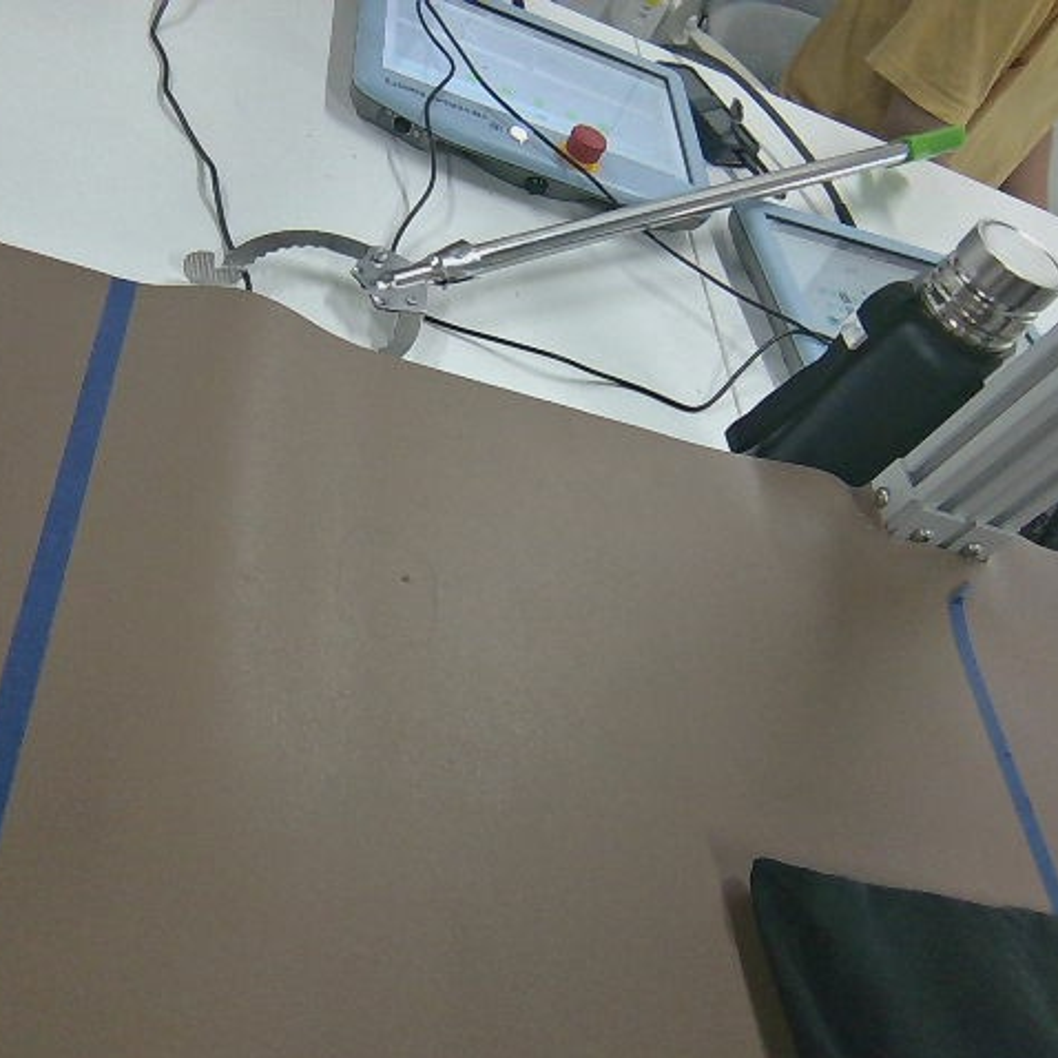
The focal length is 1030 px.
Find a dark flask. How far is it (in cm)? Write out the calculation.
Location: (917, 353)
Edges: (856, 315), (950, 415)
Span in pixels = √((950 - 856)² + (415 - 315)²) = 137 px
Physical span ≈ 6.5 cm
Distance = focal length · physical span / span in pixels = 1030 · 6.5 / 137 = 48.9 cm
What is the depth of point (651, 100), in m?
0.875
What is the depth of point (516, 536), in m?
0.410
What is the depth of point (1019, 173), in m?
1.476
